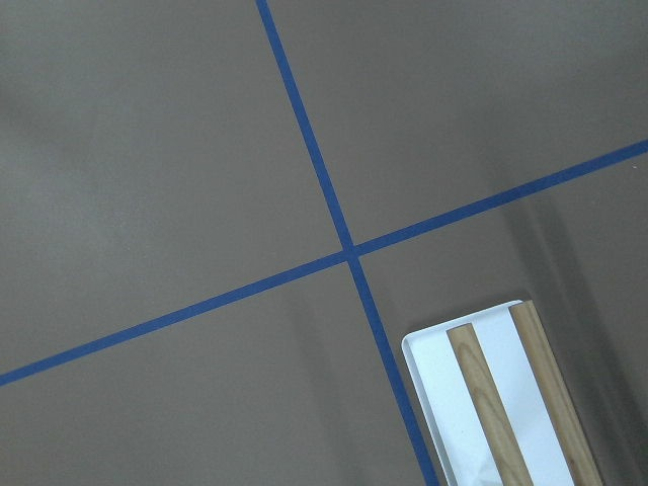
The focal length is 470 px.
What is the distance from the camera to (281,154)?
1.435 ft

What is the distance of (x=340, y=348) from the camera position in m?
0.403

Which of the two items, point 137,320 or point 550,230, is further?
point 137,320

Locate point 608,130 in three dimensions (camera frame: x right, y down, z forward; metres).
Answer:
(0.238, -0.097, 0.395)

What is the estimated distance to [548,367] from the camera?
0.276 metres

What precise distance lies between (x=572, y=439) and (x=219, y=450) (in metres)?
0.278

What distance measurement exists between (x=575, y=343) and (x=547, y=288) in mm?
48

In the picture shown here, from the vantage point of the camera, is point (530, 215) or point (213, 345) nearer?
point (530, 215)

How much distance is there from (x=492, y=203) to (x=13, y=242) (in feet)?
1.508

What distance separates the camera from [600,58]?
0.404 m

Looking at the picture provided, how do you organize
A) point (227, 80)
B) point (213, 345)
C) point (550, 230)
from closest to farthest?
point (550, 230)
point (213, 345)
point (227, 80)

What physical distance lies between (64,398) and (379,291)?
308mm

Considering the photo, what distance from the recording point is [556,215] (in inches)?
15.42

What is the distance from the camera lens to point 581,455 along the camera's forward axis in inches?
10.59

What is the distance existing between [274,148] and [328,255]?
4.48 inches

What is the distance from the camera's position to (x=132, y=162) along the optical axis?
0.461 m

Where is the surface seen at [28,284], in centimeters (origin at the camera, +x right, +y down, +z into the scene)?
(-28.9, 3.7, 45.9)

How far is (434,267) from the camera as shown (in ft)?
1.316

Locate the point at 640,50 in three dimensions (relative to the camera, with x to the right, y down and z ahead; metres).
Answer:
(0.270, -0.168, 0.400)

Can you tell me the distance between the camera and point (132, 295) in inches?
17.35

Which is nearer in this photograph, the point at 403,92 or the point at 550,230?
the point at 550,230

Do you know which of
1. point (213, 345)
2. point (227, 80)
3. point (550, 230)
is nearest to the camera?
point (550, 230)
